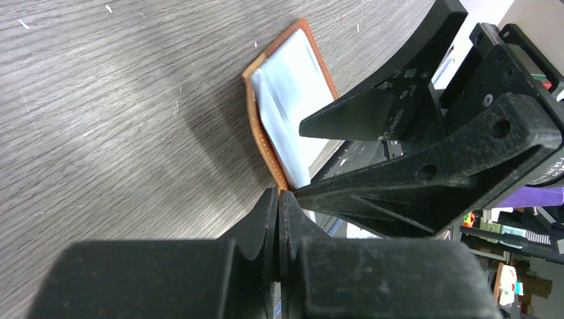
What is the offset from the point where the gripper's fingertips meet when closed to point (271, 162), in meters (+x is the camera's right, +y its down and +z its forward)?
(-0.004, -0.017, 0.060)

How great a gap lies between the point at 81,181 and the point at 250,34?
0.139 meters

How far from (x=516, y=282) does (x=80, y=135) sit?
3.382 m

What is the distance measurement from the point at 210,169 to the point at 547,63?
0.177 m

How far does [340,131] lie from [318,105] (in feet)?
0.192

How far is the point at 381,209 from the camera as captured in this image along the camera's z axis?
0.159 meters

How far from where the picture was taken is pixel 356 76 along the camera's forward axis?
316 millimetres

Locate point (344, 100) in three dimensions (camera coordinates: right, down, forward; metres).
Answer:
(0.042, -0.040, 0.189)

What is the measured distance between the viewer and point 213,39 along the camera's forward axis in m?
0.179

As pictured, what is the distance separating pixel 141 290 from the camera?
30 millimetres

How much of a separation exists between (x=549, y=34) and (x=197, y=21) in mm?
180

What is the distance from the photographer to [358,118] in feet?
0.655

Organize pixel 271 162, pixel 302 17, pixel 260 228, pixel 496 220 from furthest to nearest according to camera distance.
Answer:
pixel 496 220, pixel 302 17, pixel 271 162, pixel 260 228

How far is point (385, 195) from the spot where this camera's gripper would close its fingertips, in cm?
5.9

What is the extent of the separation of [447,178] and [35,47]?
18.0 cm

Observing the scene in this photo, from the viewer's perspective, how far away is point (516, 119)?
0.099m

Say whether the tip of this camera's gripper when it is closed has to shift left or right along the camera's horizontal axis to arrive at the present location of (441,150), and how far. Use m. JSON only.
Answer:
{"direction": "right", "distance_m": 0.073}

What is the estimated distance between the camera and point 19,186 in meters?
0.117

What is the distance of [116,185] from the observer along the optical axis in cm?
14.4

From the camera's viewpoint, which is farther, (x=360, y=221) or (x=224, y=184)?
(x=224, y=184)

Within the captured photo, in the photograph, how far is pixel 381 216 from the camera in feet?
0.566

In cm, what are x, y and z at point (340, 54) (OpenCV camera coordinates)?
(5.9, -10.7, 28.8)

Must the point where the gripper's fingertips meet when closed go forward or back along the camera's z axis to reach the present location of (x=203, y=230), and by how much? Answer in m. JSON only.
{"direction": "forward", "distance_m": 0.036}

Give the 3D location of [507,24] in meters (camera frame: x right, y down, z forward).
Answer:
(0.113, -0.068, 0.142)

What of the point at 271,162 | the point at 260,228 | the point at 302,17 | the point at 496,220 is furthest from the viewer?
the point at 496,220

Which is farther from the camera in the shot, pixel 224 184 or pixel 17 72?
pixel 224 184

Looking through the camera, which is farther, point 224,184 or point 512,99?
point 224,184
